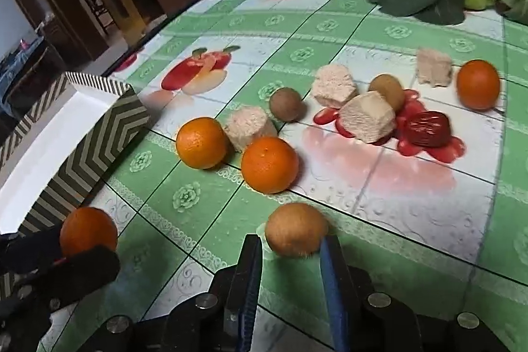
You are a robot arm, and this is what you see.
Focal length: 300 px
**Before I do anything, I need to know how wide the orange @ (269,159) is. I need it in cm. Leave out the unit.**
3.1

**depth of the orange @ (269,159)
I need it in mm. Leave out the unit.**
151

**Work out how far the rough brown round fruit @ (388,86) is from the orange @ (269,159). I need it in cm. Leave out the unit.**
8.2

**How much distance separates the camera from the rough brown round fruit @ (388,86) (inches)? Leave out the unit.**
6.3

